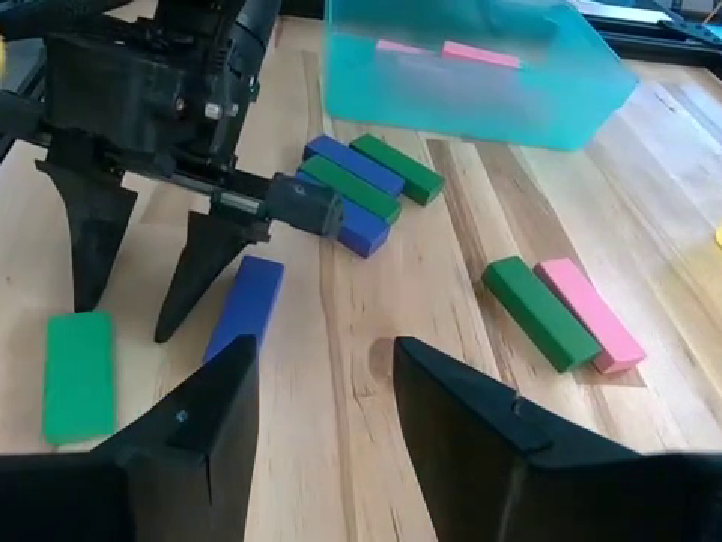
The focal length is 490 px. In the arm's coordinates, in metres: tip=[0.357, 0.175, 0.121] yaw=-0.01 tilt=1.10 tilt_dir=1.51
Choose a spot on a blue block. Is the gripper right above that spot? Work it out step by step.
Blue block: pixel (250, 300)
Where the gripper would land: (287, 523)
Offset right in the picture ≈ -0.022 m
Offset up in the picture ≈ 0.105 m
Picture right, in the arm's axes = (cos(yaw), sin(yaw)) = (cos(-0.01), sin(-0.01)) = (1.000, -0.010)
Picture up, in the arm's axes = (-sin(yaw), cos(yaw)) = (0.010, 1.000)
Move = offset right * picture right + offset up * picture up = -0.022 * (1.000, -0.010) + 0.105 * (0.010, 1.000) = (-0.021, 0.105) m
Target = tip + move = (0.357, 0.175) + (-0.021, 0.105) = (0.336, 0.280) m
Length of the move = sqrt((-0.021)^2 + 0.105^2) = 0.107 m
Lined up (within 0.02 m)? 0.107 >= 0.02, so no
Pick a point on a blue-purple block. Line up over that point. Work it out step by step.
Blue-purple block: pixel (364, 231)
Where the gripper would land: (287, 523)
Offset right in the picture ≈ 0.046 m
Offset up in the picture ≈ 0.168 m
Picture right, in the arm's axes = (cos(yaw), sin(yaw)) = (cos(-0.01), sin(-0.01)) = (1.000, -0.010)
Picture up, in the arm's axes = (-sin(yaw), cos(yaw)) = (0.010, 1.000)
Move = offset right * picture right + offset up * picture up = 0.046 * (1.000, -0.010) + 0.168 * (0.010, 1.000) = (0.048, 0.168) m
Target = tip + move = (0.357, 0.175) + (0.048, 0.168) = (0.405, 0.343) m
Length of the move = sqrt(0.048^2 + 0.168^2) = 0.175 m
Already lined up (within 0.02 m)? 0.175 >= 0.02, so no
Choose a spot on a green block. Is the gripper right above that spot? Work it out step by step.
Green block: pixel (539, 310)
Where the gripper would land: (287, 523)
Offset right in the picture ≈ 0.146 m
Offset up in the picture ≈ 0.115 m
Picture right, in the arm's axes = (cos(yaw), sin(yaw)) = (cos(-0.01), sin(-0.01)) = (1.000, -0.010)
Picture up, in the arm's axes = (-sin(yaw), cos(yaw)) = (0.010, 1.000)
Move = offset right * picture right + offset up * picture up = 0.146 * (1.000, -0.010) + 0.115 * (0.010, 1.000) = (0.147, 0.114) m
Target = tip + move = (0.357, 0.175) + (0.147, 0.114) = (0.504, 0.289) m
Length of the move = sqrt(0.147^2 + 0.114^2) = 0.186 m
Lined up (within 0.02 m)? 0.186 >= 0.02, so no
